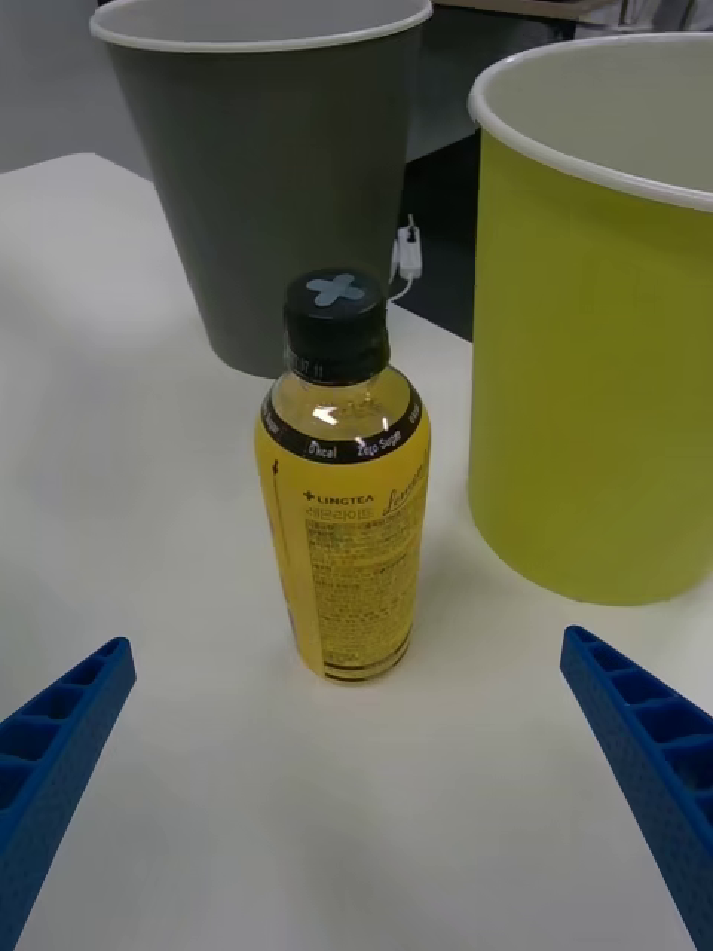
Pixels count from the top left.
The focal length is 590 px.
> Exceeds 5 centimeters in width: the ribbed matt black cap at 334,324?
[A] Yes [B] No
[B]
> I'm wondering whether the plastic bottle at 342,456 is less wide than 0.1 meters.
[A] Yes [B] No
[A]
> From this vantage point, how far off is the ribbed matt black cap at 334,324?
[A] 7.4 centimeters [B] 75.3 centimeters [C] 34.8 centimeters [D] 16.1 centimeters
[D]
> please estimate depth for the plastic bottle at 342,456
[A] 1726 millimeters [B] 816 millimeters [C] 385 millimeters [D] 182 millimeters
[D]
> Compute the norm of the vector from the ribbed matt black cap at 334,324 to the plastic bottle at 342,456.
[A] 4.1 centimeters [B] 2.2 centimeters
[A]
